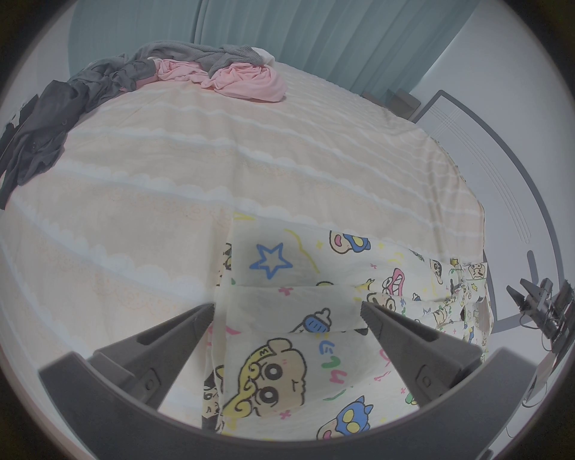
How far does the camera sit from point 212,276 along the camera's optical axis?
103mm

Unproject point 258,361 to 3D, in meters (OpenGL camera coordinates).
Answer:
(-0.015, -0.068, -0.064)

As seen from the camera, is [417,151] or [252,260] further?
[417,151]

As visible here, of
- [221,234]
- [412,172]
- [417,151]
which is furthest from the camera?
[417,151]

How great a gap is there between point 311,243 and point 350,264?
4.3 centimetres

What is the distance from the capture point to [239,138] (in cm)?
17.6

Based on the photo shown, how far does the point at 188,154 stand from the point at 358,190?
220mm

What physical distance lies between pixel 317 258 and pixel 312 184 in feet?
0.310

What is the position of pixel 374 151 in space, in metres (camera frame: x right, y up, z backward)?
(0.206, 0.185, -0.310)

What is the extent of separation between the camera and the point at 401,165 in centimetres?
34.3

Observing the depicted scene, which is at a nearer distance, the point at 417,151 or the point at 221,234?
the point at 221,234

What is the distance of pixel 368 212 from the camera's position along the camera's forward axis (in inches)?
7.54

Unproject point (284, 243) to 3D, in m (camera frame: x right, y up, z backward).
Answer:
(-0.002, -0.009, -0.112)

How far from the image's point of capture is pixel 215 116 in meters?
0.186

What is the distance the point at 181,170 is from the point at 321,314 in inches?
6.79

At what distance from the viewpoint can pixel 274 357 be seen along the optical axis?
0.069m

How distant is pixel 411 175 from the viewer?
0.338 m

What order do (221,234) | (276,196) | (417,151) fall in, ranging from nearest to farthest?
(221,234), (276,196), (417,151)

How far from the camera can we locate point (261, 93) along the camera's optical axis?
23.2cm

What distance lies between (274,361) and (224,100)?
0.353m

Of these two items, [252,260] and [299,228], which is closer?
[252,260]

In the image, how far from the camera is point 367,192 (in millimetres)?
212
